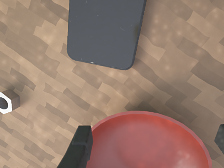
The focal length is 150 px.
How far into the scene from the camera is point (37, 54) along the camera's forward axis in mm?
175

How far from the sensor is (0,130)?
0.736 ft

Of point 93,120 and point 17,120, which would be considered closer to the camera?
point 93,120

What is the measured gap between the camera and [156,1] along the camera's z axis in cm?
13.4

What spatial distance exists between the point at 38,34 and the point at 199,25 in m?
0.16

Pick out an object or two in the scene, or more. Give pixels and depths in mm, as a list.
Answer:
- nut (3, 103): 200 mm
- bowl (146, 152): 177 mm

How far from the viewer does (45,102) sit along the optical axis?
193mm

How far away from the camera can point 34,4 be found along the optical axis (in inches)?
6.26

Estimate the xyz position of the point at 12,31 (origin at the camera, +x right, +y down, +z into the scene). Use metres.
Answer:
(-0.110, -0.058, 0.174)

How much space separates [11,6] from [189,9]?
7.02 inches

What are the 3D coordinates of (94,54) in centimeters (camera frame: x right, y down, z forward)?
(-1.8, -2.9, 15.2)

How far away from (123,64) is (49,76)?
3.57 inches

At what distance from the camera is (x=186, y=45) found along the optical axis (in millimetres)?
139

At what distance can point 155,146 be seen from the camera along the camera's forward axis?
0.565 feet

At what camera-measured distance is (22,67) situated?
0.18 metres

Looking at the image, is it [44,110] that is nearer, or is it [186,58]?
[186,58]

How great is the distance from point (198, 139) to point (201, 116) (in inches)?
1.31
